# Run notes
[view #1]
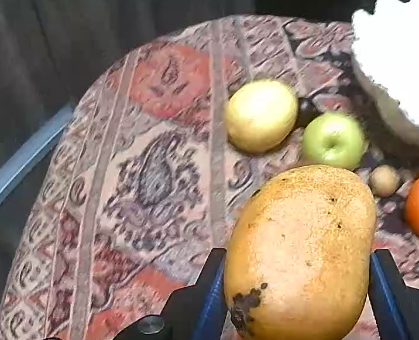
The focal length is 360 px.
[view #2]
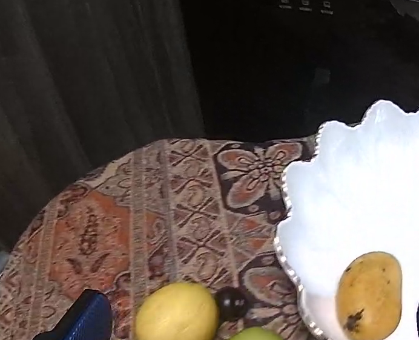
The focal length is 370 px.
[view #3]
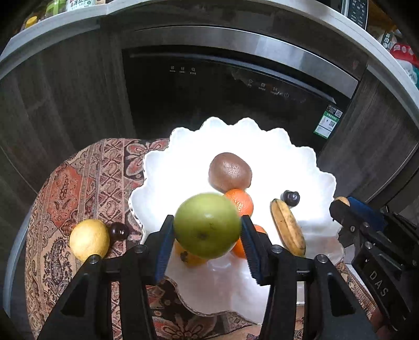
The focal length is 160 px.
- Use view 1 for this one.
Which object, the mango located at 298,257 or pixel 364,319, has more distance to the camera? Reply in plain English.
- Pixel 364,319 is further.
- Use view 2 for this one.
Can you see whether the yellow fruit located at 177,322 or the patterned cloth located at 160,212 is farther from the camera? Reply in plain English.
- The patterned cloth.
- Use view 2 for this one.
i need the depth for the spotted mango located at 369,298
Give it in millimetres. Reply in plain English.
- 214 mm from the camera.
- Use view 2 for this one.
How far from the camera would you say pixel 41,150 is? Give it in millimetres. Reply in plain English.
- 452 mm from the camera.
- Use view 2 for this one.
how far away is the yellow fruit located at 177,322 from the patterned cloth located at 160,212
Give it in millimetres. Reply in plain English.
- About 147 mm.
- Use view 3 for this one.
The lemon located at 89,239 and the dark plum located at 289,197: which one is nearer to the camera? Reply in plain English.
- That's the lemon.
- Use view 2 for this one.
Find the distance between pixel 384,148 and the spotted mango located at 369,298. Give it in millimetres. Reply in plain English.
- They're about 157 mm apart.
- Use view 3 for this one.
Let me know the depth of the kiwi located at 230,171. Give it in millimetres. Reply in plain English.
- Depth: 210 mm.
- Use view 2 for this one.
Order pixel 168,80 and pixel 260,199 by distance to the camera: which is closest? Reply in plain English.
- That's pixel 260,199.
